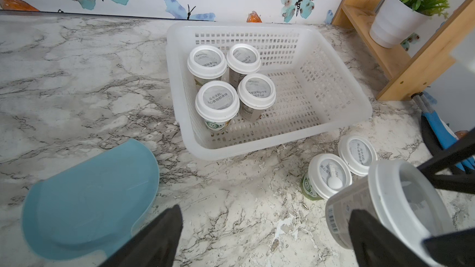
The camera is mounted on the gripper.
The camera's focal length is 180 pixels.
> Scanned at equal distance, which of the yogurt cup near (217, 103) or the white basket near (321, 102) would fill more pixels of a time-of-flight sensor's image?
(A) the white basket
(B) the yogurt cup
(A)
> Should the robot plan a wider path for the yogurt cup than for the white basket near (321, 102)?
(A) yes
(B) no
(B)
